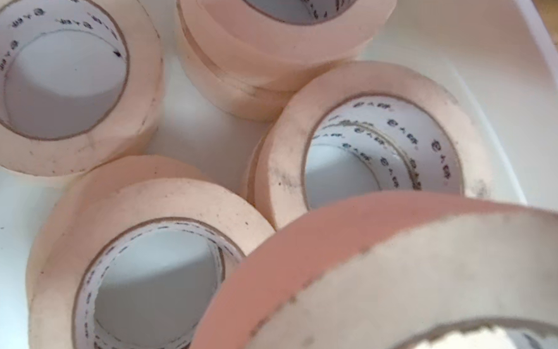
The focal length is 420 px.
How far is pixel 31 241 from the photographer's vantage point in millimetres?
223

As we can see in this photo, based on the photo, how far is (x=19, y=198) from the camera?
0.23 metres

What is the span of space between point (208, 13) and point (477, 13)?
150mm

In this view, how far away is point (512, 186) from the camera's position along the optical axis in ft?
0.85

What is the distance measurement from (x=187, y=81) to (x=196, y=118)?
0.076 feet

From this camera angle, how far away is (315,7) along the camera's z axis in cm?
28.4

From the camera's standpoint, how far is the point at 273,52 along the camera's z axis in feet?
0.67

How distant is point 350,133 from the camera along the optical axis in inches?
9.99

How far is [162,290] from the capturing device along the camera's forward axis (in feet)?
0.77

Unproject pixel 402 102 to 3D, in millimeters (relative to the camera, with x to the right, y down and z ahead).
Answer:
(57, -32, 215)

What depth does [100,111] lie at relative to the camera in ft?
0.80

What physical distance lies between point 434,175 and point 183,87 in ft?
0.49

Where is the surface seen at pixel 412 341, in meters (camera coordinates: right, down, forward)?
(0.020, 0.024, 0.068)

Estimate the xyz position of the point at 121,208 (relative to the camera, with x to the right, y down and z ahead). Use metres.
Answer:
(-0.069, 0.014, 0.177)

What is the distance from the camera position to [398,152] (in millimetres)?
248
